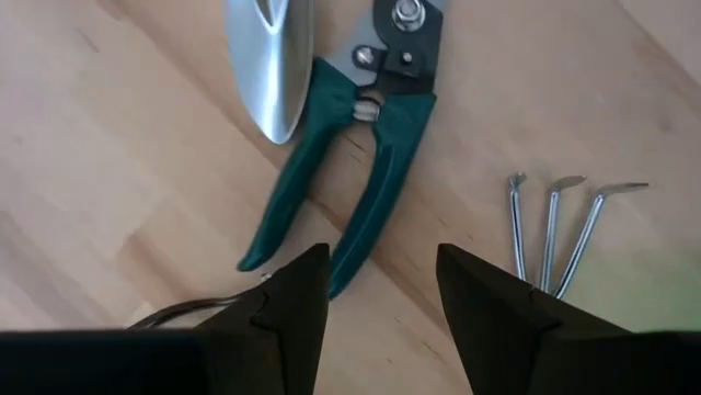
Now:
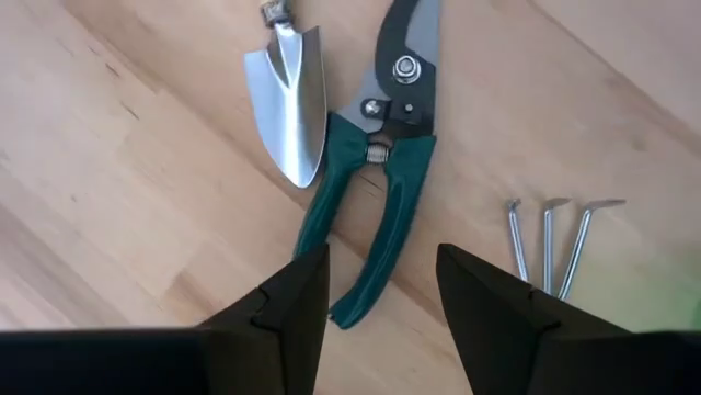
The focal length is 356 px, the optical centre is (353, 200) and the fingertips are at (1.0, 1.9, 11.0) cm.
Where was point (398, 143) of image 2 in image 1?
[391, 100]
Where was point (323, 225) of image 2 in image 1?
[299, 190]
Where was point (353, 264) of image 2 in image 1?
[328, 236]
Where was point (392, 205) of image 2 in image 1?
[379, 172]
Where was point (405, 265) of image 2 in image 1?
[387, 241]
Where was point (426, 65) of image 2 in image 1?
[432, 9]
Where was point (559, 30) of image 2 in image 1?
out of view
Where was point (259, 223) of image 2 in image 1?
[226, 181]
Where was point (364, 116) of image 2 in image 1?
[355, 66]
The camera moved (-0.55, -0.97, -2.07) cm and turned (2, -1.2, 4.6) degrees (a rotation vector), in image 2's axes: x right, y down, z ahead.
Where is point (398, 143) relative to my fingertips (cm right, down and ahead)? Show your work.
In image 1: (391, 100)
Lens distortion: small
Corrected for the turn = (391, 100) rotated by (-2, 1.2, -4.6) degrees = (391, 110)
Parallax in y = 110 - 143 = -33 px
Pixels from centre = 110 - 200 = -90 px
Depth = (focal length * move down - pixels from centre * move ahead) / parallax = (356 * (-0.97) - (-90) * (-2.07)) / (-33) = (-345.32 - 186.3) / (-33) = -531.62 / (-33) = 16.1 cm
Right of the camera = (x - centre x) * depth / focal length = (398 - 353) * 16.1 / 356 = 2.0 cm
Down from the camera = (y - centre y) * depth / focal length = (143 - 200) * 16.1 / 356 = -2.6 cm
Offset = (right, down, depth) - fingertips = (2.0, -2.6, 16.1) - (1.0, 1.9, 11.0) = (1.0, -4.5, 5.1) cm
Between the fingers? no
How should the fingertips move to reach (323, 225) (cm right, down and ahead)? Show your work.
In image 1: (299, 190)
Lens distortion: small
Corrected for the turn = (299, 190) rotated by (-2, 1.2, -4.6) degrees = (306, 206)
Parallax in y = 206 - 225 = -19 px
Pixels from centre = 206 - 200 = 6 px
Depth = (focal length * move down - pixels from centre * move ahead) / parallax = (356 * (-0.97) - 6 * (-2.07)) / (-19) = (-345.32 - (-12.42)) / (-19) = -332.9 / (-19) = 17.5 cm
Right of the camera = (x - centre x) * depth / focal length = (323 - 353) * 17.5 / 356 = -1.5 cm
Down from the camera = (y - centre y) * depth / focal length = (225 - 200) * 17.5 / 356 = 1.2 cm
Offset = (right, down, depth) - fingertips = (-1.5, 1.2, 17.5) - (1.0, 1.9, 11.0) = (-2.5, -0.7, 6.5) cm
Between the fingers? no
